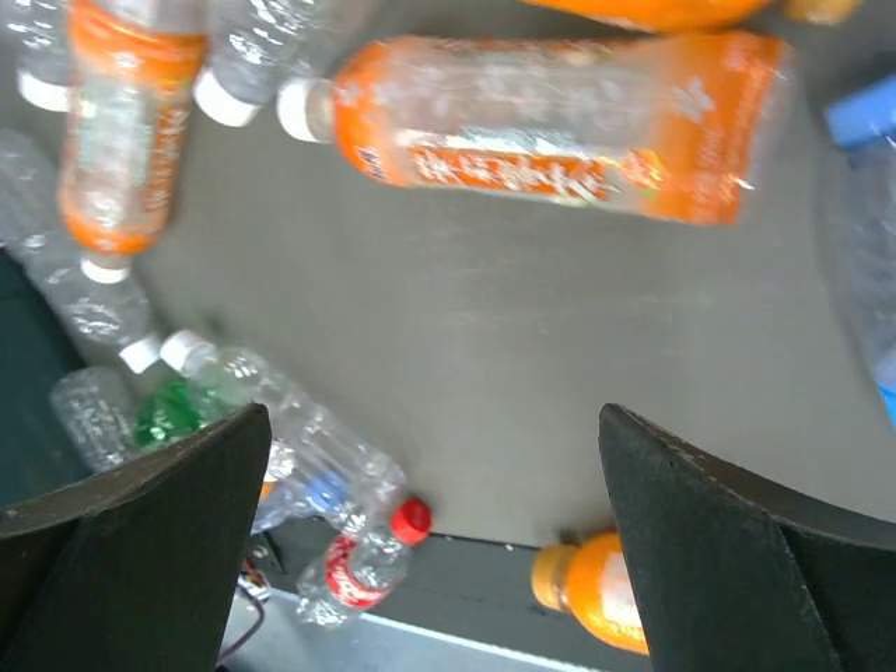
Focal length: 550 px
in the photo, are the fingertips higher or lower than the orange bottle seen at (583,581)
The fingertips are higher in the photo.
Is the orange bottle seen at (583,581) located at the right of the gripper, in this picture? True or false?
True
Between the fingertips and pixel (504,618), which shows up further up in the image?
The fingertips are further up in the image.
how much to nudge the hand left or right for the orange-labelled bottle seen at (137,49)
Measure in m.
Looks like 0.156 m to the left.
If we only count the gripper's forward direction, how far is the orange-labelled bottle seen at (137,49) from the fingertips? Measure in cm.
21.5 cm from the fingertips.
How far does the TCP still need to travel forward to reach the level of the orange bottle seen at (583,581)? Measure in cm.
About 1.7 cm.
